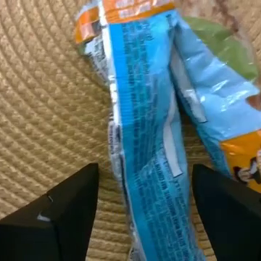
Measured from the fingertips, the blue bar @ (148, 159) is 0.026 m away.
